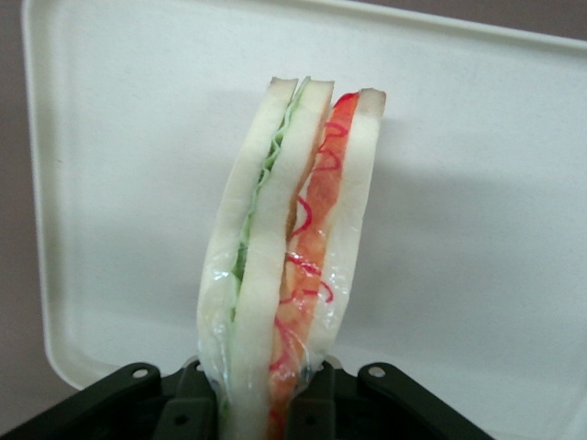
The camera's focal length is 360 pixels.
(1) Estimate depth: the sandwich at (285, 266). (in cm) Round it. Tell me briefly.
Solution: The sandwich at (285, 266) has a depth from the camera of 11 cm.
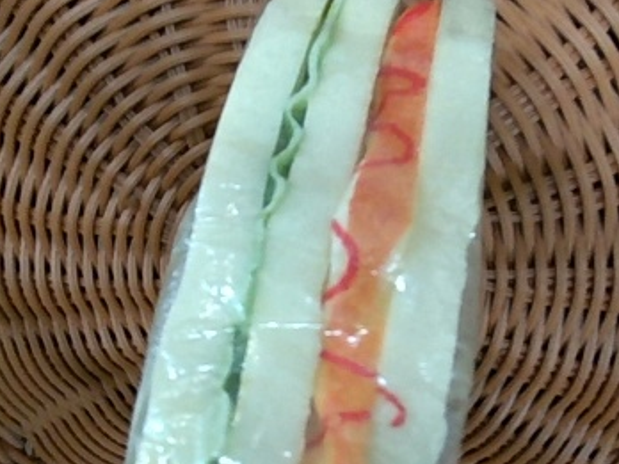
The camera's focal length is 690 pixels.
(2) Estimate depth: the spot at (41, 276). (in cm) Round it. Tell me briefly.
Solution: The spot at (41, 276) has a depth from the camera of 20 cm.
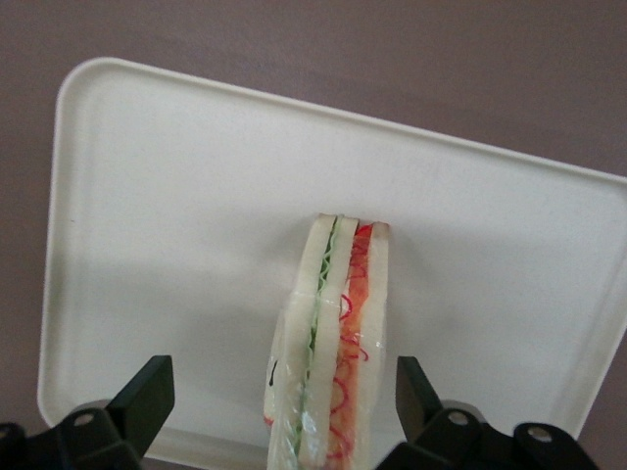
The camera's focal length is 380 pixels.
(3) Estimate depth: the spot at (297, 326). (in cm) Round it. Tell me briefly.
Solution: The spot at (297, 326) has a depth from the camera of 17 cm.
